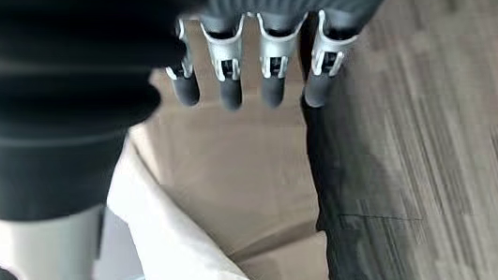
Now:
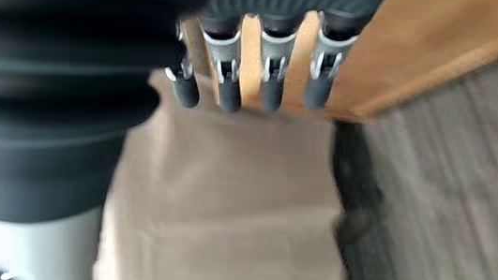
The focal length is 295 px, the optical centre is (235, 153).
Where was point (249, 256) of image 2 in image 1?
[233, 124]
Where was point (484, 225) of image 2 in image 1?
[413, 74]
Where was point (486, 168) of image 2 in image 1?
[415, 26]
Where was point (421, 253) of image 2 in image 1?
[371, 108]
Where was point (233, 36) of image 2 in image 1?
on the gripper
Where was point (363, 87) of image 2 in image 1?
out of view
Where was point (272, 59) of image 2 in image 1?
on the gripper
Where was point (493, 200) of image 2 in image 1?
[419, 52]
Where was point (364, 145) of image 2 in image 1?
hidden
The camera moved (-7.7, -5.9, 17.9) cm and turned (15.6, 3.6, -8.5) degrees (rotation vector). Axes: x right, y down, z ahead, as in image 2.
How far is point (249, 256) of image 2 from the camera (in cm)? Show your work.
Same point in image 1: (233, 124)
Lens distortion: small
With the camera's turn undone = (233, 124) rotated by (-15.6, -3.6, 8.5) degrees = (213, 203)
Disparity in y = 203 - 256 = -53 px
Pixels from centre = 203 - 153 = 50 px
Depth = (focal length * move down - pixels from centre * move ahead) / disparity = (295 * (-5.9) - 50 * 17.9) / (-53) = (-1740.5 - 895) / (-53) = -2635.5 / (-53) = 49.7 cm
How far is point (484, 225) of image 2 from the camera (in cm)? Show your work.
Same point in image 1: (413, 74)
Lens distortion: small
With the camera's turn undone = (413, 74) rotated by (-15.6, -3.6, 8.5) degrees = (388, 181)
Disparity in x = 388 - 484 = -96 px
Pixels from centre = 388 - 235 = 153 px
Depth = (focal length * move right - pixels from centre * move ahead) / disparity = (295 * (-7.7) - 153 * 17.9) / (-96) = (-2271.5 - 2738.7) / (-96) = -5010.2 / (-96) = 52.2 cm
